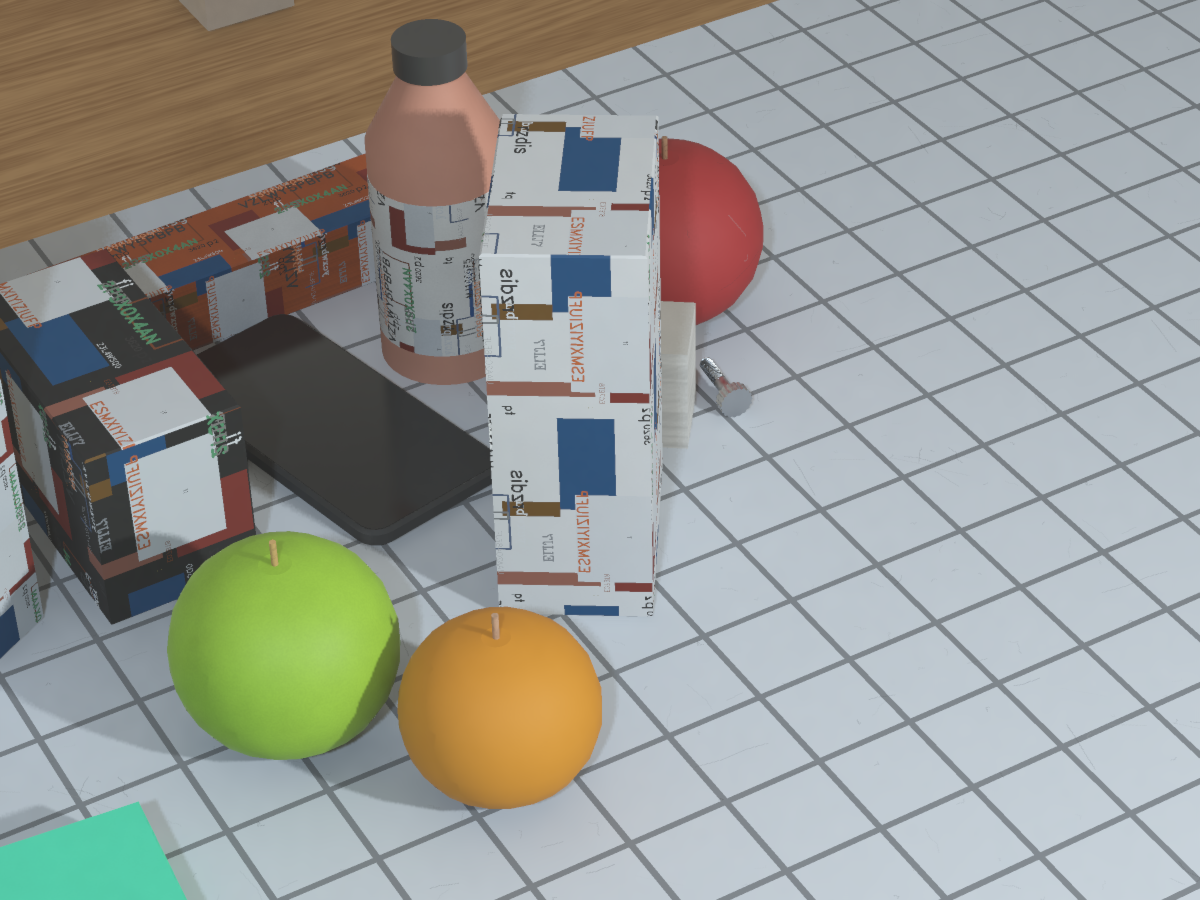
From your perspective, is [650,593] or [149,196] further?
[149,196]

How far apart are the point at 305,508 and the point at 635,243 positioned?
22.3cm

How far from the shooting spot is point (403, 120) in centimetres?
120.6

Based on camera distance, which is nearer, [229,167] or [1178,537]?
[1178,537]

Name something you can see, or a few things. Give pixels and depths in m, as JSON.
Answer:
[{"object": "box", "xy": [119, 434], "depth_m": 1.119}, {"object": "bottle", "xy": [430, 206], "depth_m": 1.216}]

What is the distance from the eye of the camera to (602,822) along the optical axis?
1068 mm

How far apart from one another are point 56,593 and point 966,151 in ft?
1.600

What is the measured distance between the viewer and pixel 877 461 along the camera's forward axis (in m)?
1.225

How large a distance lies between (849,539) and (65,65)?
1926mm

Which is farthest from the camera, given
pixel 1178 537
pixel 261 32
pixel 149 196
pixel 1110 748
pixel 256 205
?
pixel 261 32

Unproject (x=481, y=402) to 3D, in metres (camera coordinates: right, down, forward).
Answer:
(-0.050, -0.020, 1.262)

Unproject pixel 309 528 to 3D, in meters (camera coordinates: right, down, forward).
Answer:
(-0.115, 0.031, 1.200)

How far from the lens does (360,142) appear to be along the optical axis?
142.3 centimetres

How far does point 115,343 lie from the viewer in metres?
1.164

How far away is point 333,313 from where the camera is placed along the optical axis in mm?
1315

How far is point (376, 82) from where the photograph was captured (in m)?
2.925

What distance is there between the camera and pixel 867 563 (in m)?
1.176

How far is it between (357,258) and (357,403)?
9.5 centimetres
